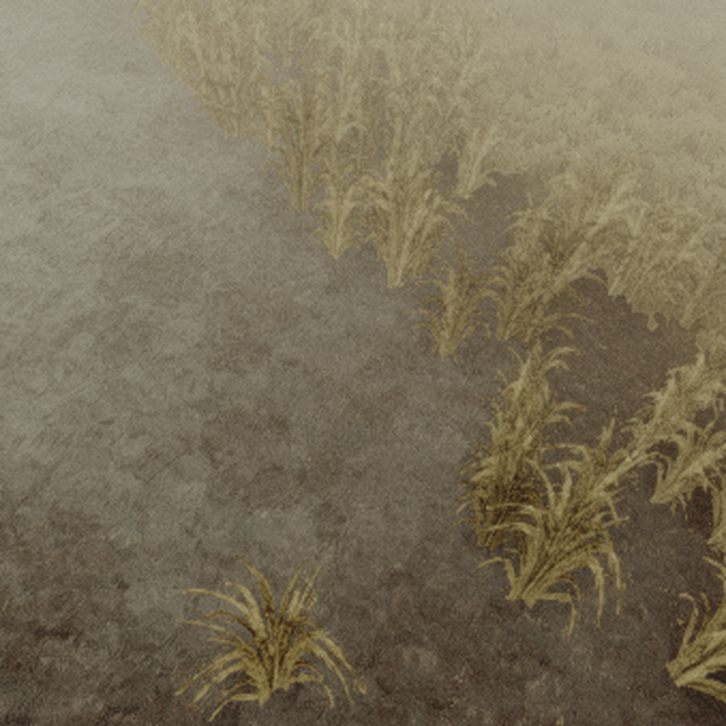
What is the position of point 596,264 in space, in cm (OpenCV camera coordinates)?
(273, -118, 771)

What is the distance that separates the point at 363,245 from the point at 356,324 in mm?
1239

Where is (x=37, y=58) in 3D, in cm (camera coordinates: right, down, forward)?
(-483, -457, 991)

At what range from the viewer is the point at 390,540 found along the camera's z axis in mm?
6243

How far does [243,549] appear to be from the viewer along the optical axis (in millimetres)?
6107

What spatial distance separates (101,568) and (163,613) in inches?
24.6

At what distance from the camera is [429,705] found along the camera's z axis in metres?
5.57

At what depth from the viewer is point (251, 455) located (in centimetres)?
659

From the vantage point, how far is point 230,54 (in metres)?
8.21

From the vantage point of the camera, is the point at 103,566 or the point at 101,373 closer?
the point at 103,566

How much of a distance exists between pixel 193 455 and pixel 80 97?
5.95 metres

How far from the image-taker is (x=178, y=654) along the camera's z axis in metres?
5.63

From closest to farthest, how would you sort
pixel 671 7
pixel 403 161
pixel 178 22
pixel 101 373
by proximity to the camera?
1. pixel 101 373
2. pixel 403 161
3. pixel 178 22
4. pixel 671 7

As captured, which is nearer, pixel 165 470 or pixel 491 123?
pixel 165 470

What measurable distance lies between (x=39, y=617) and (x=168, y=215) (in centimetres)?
445

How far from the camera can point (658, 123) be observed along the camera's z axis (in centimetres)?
1004

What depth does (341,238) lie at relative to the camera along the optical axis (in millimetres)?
7746

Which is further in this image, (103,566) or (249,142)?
(249,142)

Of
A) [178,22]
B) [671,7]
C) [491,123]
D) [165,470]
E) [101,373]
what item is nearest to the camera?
[165,470]

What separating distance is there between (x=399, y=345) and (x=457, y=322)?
78 cm

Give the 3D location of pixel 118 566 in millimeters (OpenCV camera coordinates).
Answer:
(-1888, 1513, 5948)

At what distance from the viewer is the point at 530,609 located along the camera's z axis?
19.7 feet

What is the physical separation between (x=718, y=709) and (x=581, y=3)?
11460 millimetres
